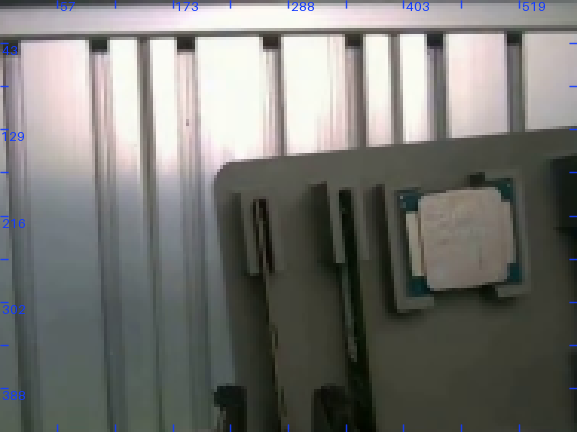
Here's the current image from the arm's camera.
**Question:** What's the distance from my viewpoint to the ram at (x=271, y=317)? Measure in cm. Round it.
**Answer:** 23

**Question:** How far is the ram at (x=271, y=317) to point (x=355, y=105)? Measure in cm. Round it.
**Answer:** 11

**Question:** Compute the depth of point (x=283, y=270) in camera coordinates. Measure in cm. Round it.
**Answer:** 24

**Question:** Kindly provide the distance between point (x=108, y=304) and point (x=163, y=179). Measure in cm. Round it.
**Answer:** 6

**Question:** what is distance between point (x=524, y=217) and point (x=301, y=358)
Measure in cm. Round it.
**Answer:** 12

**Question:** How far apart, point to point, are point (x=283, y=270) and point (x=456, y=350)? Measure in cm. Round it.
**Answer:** 9

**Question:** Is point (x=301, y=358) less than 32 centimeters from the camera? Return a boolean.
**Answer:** true

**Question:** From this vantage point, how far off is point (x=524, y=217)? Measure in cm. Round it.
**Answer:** 25

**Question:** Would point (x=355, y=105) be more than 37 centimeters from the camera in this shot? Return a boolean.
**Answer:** false

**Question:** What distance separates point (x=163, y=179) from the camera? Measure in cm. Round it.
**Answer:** 24

